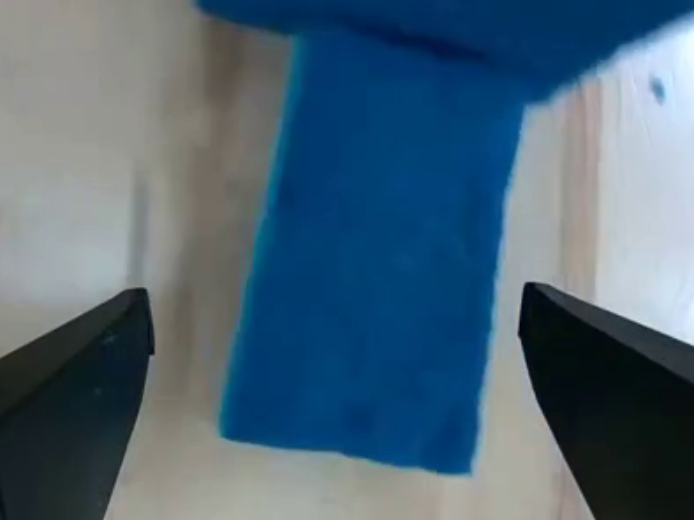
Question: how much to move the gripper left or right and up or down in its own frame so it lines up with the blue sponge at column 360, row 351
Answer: right 0.2 inches, down 0.9 inches

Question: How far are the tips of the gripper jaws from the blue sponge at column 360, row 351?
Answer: 1.4 inches

